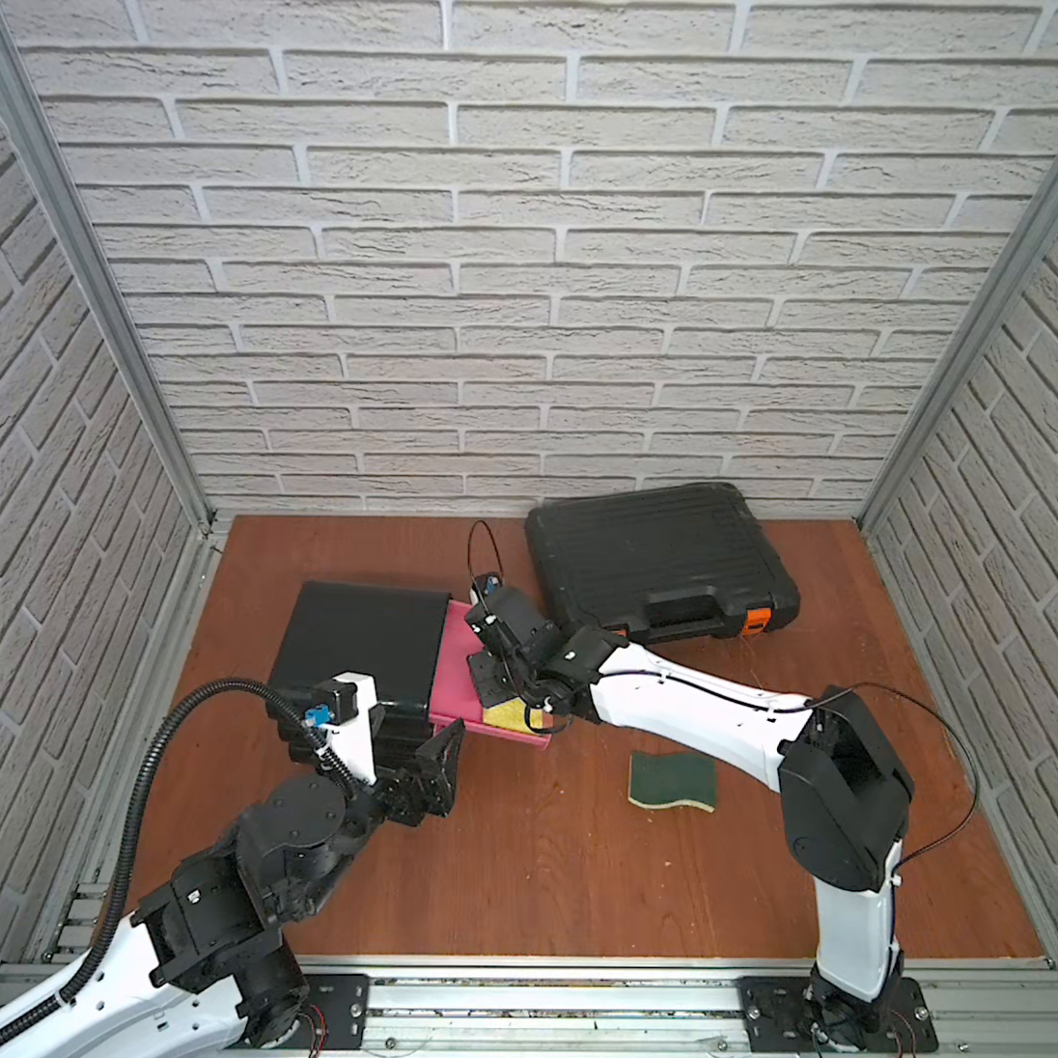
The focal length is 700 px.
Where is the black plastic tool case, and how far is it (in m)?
(677, 561), 1.076 m
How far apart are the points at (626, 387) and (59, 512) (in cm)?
80.3
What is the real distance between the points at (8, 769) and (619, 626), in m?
0.77
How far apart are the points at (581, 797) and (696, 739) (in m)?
0.39
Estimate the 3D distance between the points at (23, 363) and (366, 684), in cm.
58.6
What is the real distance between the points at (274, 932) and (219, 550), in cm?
82.0
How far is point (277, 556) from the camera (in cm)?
118.4
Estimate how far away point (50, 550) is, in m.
0.85
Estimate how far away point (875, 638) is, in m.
1.08
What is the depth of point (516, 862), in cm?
86.7
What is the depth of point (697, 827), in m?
0.89
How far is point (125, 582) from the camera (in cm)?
102.6
